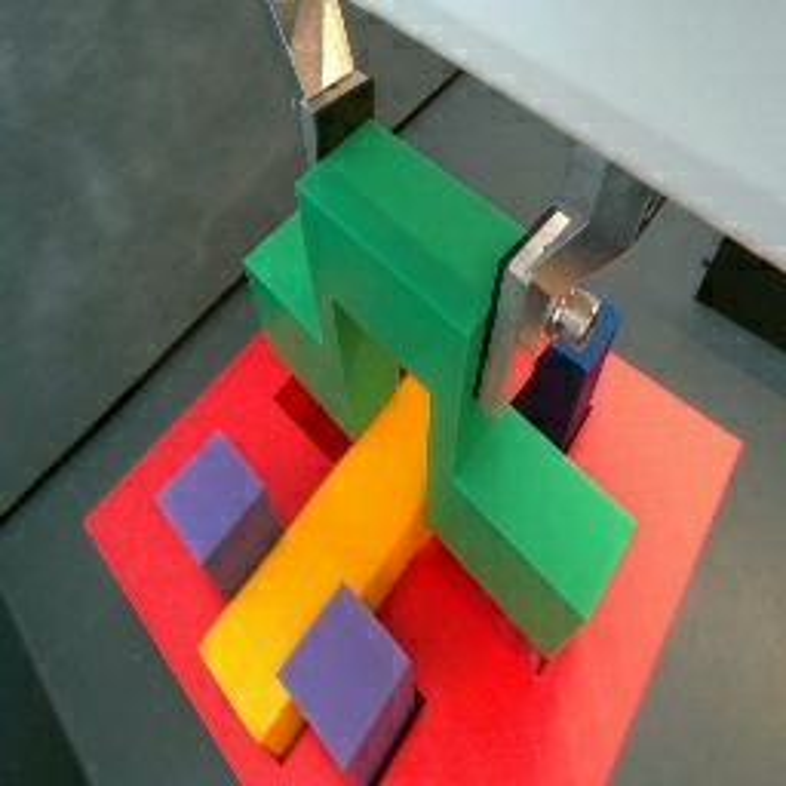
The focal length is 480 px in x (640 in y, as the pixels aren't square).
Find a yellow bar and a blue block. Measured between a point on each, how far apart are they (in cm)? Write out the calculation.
Yellow bar: at (339, 569), depth ≈ 18.9 cm
Blue block: at (566, 379), depth ≈ 19.8 cm
Offset across the image ≈ 10.9 cm
Depth offset = 19.8 - 18.9 = 0.9 cm
Total distance = sqrt(offset across the image^2 + depth offset^2) = sqrt(10.9^2 + 0.9^2) = 10.9 cm
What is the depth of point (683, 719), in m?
0.227
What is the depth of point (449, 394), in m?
0.135
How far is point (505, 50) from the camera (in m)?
0.070
